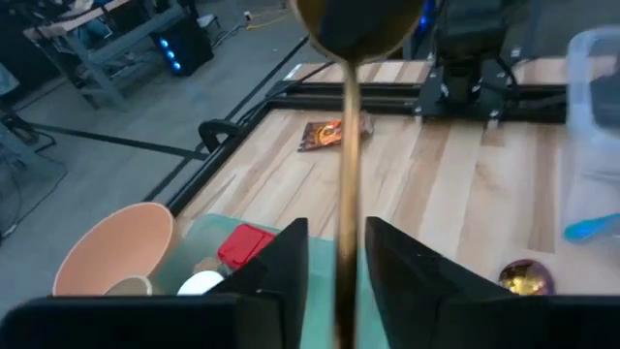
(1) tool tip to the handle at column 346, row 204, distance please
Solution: Distance is 1.6 cm.
